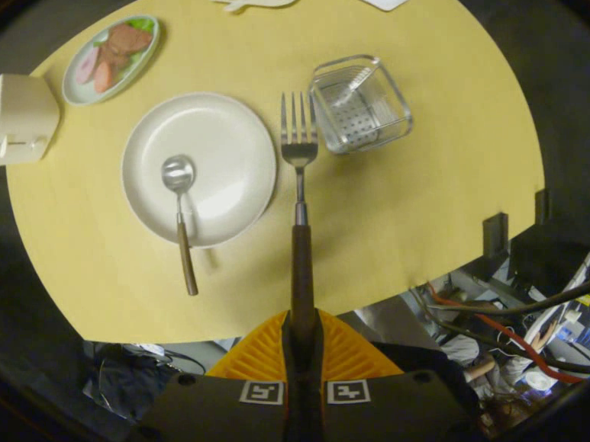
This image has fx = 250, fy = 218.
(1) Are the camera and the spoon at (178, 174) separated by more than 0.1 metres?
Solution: Yep.
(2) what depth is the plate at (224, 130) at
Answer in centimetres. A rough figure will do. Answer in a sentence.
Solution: In camera coordinates, the plate at (224, 130) has a depth of 29 centimetres.
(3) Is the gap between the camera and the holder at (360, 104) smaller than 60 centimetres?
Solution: Yep.
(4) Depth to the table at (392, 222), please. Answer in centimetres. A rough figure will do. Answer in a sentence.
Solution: From the lens, the table at (392, 222) is about 33 centimetres away.
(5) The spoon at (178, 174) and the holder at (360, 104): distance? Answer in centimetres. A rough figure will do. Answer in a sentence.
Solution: The 3D distance between the spoon at (178, 174) and the holder at (360, 104) comes to 26 centimetres.
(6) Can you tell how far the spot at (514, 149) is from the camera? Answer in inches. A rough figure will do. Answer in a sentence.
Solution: The spot at (514, 149) appears at a camera distance of 12 inches.
